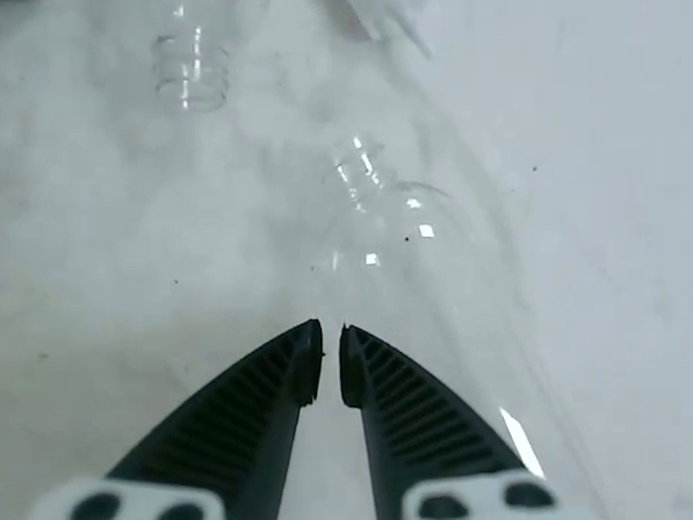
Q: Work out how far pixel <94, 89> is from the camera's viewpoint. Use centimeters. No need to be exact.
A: 16cm
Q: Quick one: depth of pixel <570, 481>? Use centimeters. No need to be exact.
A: 17cm
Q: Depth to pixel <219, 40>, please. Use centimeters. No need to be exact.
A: 17cm
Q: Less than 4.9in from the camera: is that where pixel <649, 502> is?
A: No
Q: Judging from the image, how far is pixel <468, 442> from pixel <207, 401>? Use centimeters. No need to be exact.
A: 5cm
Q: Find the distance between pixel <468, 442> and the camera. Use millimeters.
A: 90mm
